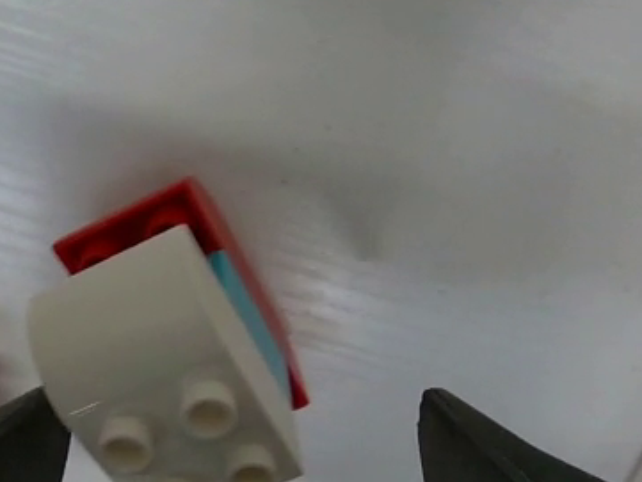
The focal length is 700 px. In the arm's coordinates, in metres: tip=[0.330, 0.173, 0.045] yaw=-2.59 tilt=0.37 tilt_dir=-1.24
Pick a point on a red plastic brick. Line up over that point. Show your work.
Red plastic brick: pixel (178, 203)
Going straight down, the gripper lands at: (240, 402)
Offset right in the image ≈ -0.012 m
Offset up in the image ≈ 0.036 m
Image right, in the arm's axes = (cos(yaw), sin(yaw)) = (cos(-2.59), sin(-2.59)) = (-0.852, -0.524)
Image up, in the arm's axes = (-sin(yaw), cos(yaw)) = (0.524, -0.852)
Move = offset right · image right + offset up · image up = -0.012 · (-0.852, -0.524) + 0.036 · (0.524, -0.852) = (0.029, -0.024) m
New position = tip + move = (0.330, 0.173) + (0.029, -0.024) = (0.359, 0.149) m
Length of the move = √(0.029² + (-0.024)²) = 0.038 m
Lined up to begin with (within 0.02 m)? 0.038 ≥ 0.02, so no
